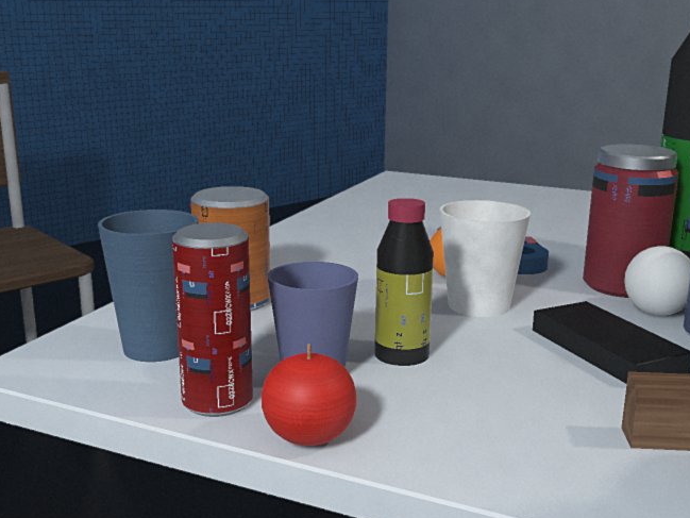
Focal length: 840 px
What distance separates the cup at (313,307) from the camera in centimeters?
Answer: I'd estimate 63.1 cm.
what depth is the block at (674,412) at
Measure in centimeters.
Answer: The block at (674,412) sits about 56.5 cm away.
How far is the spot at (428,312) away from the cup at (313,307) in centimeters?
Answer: Roughly 11.6 cm.
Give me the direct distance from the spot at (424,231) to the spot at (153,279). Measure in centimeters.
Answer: Looks like 22.1 cm.
